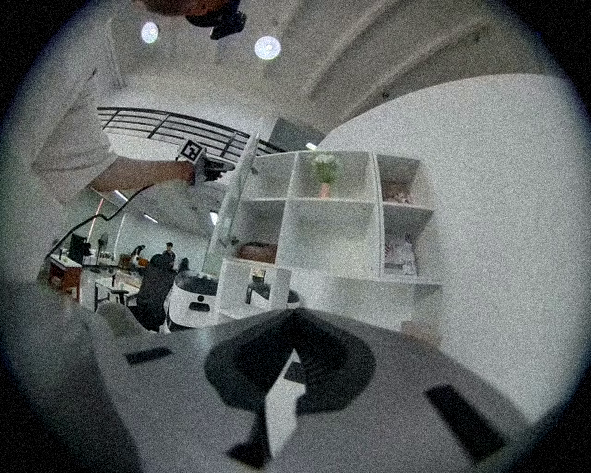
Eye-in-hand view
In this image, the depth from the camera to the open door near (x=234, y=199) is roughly 45 centimetres.
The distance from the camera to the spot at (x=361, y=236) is 73 centimetres.
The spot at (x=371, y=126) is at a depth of 120 centimetres.
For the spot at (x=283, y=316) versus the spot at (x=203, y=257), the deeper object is the spot at (x=203, y=257).
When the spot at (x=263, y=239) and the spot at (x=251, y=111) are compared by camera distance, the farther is the spot at (x=251, y=111).
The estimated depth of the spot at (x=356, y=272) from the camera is 69 centimetres.
